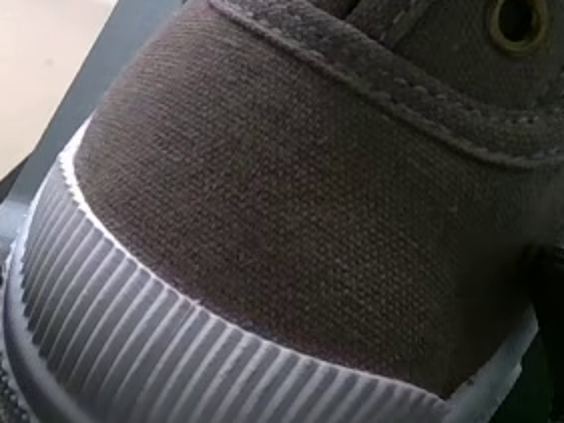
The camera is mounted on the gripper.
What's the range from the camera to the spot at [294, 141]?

8.5 cm.

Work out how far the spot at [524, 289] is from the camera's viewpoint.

9.9 cm.

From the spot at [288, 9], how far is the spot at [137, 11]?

8.4 cm.

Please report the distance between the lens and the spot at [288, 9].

8.5 cm.

